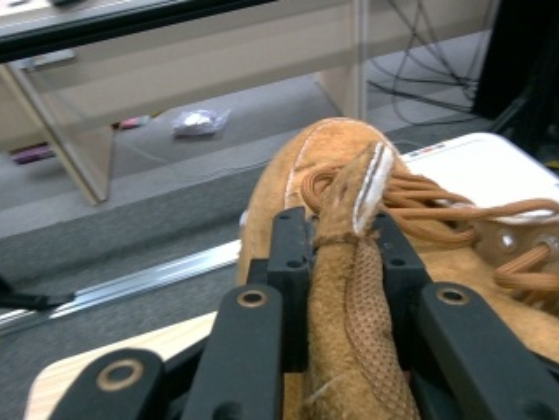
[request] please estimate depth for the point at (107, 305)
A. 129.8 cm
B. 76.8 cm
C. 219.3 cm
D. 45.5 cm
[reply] A. 129.8 cm
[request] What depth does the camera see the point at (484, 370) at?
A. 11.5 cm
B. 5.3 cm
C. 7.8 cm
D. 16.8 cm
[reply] B. 5.3 cm
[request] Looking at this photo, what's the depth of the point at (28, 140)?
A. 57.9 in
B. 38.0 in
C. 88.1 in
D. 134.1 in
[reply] A. 57.9 in
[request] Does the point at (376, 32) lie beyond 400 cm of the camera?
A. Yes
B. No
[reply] B. No
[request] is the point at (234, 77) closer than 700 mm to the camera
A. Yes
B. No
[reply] B. No
